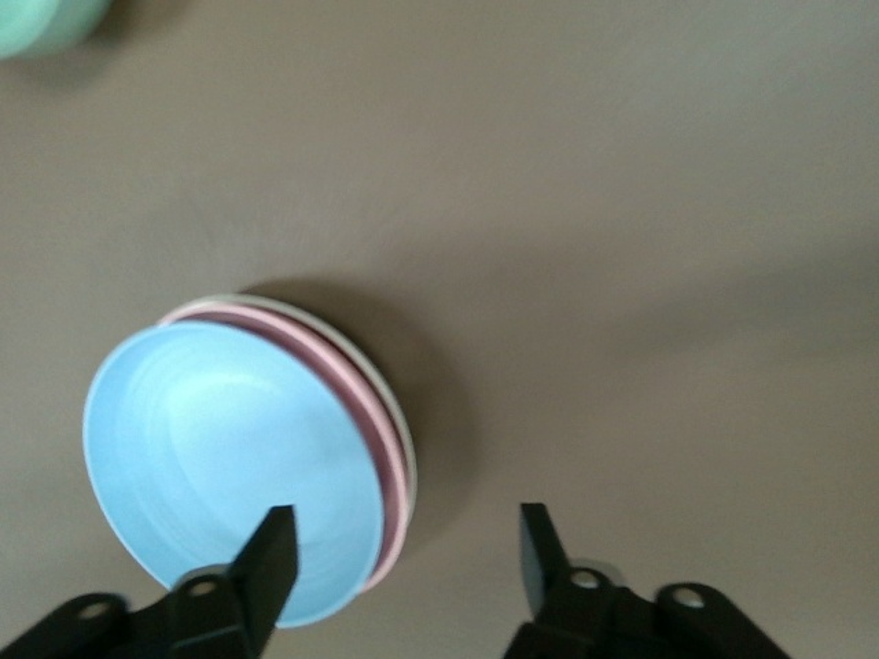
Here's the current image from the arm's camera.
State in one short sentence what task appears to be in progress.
A gripper seems to be stacking or unstacking colourful round dishes.

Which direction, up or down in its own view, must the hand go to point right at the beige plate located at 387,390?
up

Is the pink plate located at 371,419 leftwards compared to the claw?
Yes.

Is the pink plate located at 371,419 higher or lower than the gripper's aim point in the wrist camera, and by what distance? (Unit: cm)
up by 0.1

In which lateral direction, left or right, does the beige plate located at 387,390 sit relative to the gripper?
left

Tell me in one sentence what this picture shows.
A black two-fingered gripper is over a plain surface with a stack of blue, pink and off-white round dishes, and part of a mint-green object shows in the corner.

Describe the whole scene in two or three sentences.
A stack of round dishes sits on a plain greyish-beige surface, with a light blue one on top, a pink one beneath it and an off-white one at the bottom. Two black gripper fingers reach in from the bottom edge, the left one overlapping the blue dish. Part of a mint-green object is visible in the top left corner, and the right side of the surface is empty apart from soft shadows.

